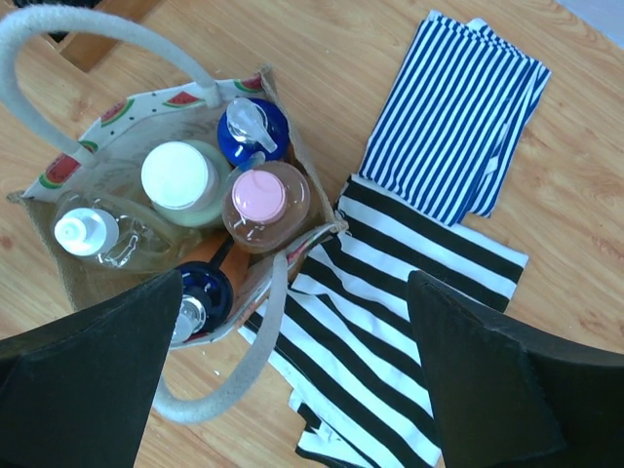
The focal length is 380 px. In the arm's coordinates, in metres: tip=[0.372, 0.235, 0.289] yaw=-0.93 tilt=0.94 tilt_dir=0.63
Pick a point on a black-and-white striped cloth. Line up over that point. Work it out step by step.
Black-and-white striped cloth: pixel (345, 353)
Going straight down, the gripper lands at: (298, 267)
Gap right in the picture ≈ 0.050 m
Gap up in the picture ≈ -0.093 m
Picture right, in the arm's axes = (cos(yaw), sin(yaw)) = (cos(-0.93), sin(-0.93)) = (0.598, -0.802)
Picture up, in the arm's axes = (-sin(yaw), cos(yaw)) = (0.802, 0.598)
Move = gap right × picture right + gap up × picture up = 0.050 × (0.598, -0.802) + (-0.093) × (0.802, 0.598) = (-0.045, -0.096) m
New position = tip + move = (0.372, 0.235) + (-0.045, -0.096) = (0.327, 0.139) m
Length of the move = √((-0.045)² + (-0.096)²) = 0.106 m
Already lined up (within 0.02 m)? 0.106 ≥ 0.02, so no
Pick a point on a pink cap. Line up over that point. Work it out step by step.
Pink cap: pixel (258, 194)
Going straight down, the gripper lands at: (298, 267)
Gap right in the picture ≈ -0.022 m
Gap up in the picture ≈ 0.046 m
Picture right, in the arm's axes = (cos(yaw), sin(yaw)) = (cos(-0.93), sin(-0.93)) = (0.598, -0.802)
Picture up, in the arm's axes = (-sin(yaw), cos(yaw)) = (0.802, 0.598)
Move = gap right × picture right + gap up × picture up = -0.022 × (0.598, -0.802) + 0.046 × (0.802, 0.598) = (0.024, 0.045) m
New position = tip + move = (0.372, 0.235) + (0.024, 0.045) = (0.396, 0.280) m
Length of the move = √(0.024² + 0.045²) = 0.051 m
Already lined up (within 0.02 m)? 0.051 ≥ 0.02, so no
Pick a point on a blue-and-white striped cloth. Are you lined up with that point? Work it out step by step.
Blue-and-white striped cloth: pixel (460, 106)
Going straight down, the gripper lands at: (298, 267)
Gap right in the picture ≈ 0.176 m
Gap up in the picture ≈ 0.173 m
Picture right, in the arm's axes = (cos(yaw), sin(yaw)) = (cos(-0.93), sin(-0.93)) = (0.598, -0.802)
Picture up, in the arm's axes = (-sin(yaw), cos(yaw)) = (0.802, 0.598)
Move = gap right × picture right + gap up × picture up = 0.176 × (0.598, -0.802) + 0.173 × (0.802, 0.598) = (0.244, -0.038) m
New position = tip + move = (0.372, 0.235) + (0.244, -0.038) = (0.616, 0.197) m
Length of the move = √(0.244² + (-0.038)²) = 0.247 m
Lined up (within 0.02 m)? 0.247 ≥ 0.02, so no
